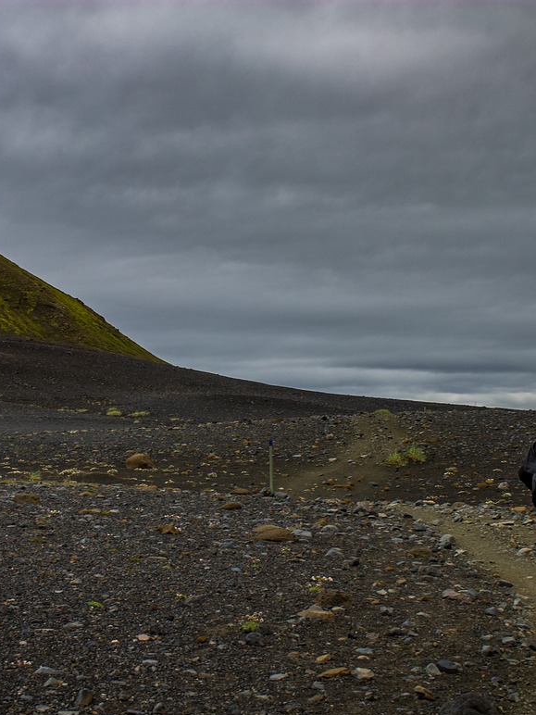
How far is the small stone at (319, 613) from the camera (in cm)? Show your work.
Endpoints: (298, 612), (335, 615)
Physical size ≈ 29.6 cm
Apparent size = sqrt((335 - 298)^2 + (615 - 612)^2) = 37 px
Focal length ≈ 770 px
Distance from the camera = focal length * physical size / apparent size = 770 * 29.6 / 37 = 616.0 cm
